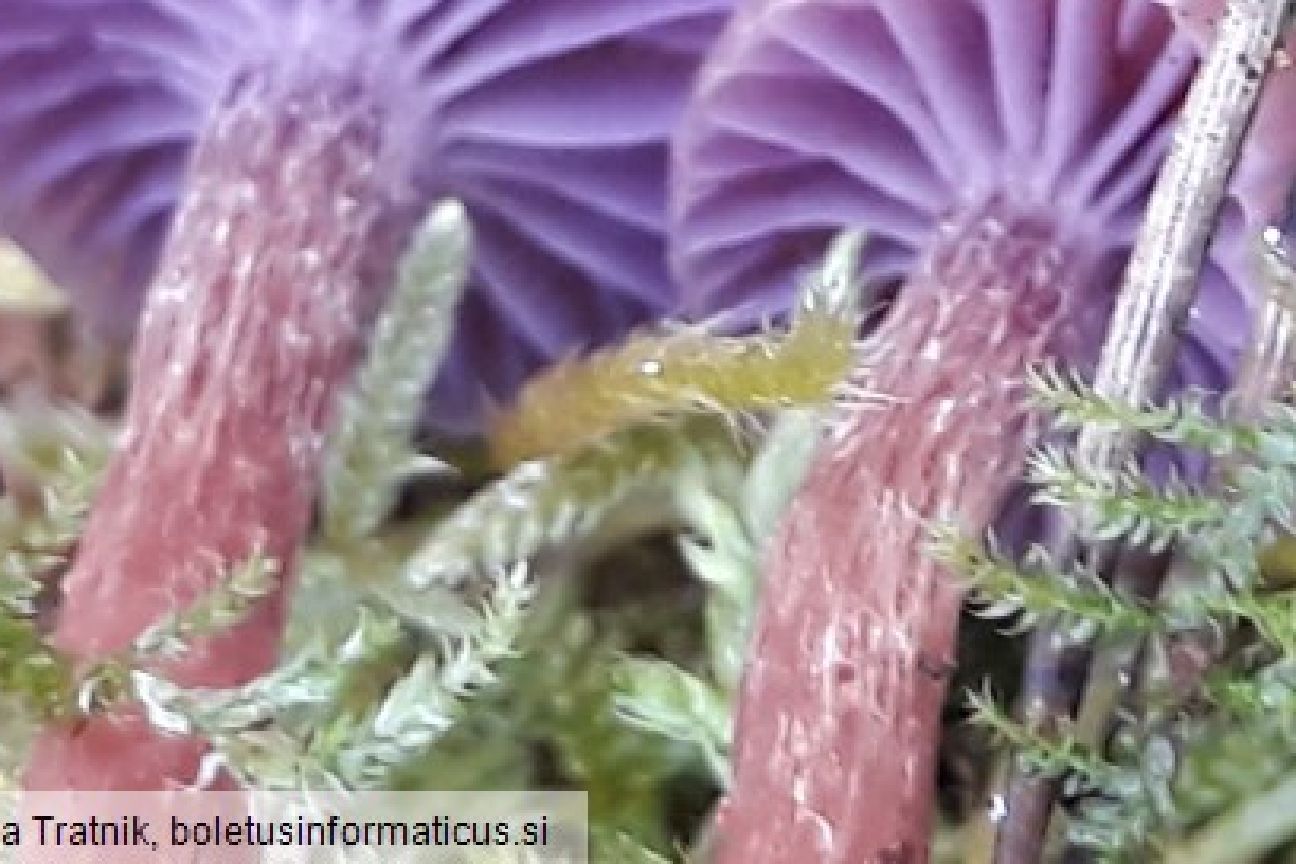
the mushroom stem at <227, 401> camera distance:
8 cm
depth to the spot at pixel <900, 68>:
8 cm
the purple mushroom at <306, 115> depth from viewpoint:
9 cm
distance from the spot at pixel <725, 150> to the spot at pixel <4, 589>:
2 cm
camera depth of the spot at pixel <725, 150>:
9 cm
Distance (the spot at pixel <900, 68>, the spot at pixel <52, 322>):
3 cm
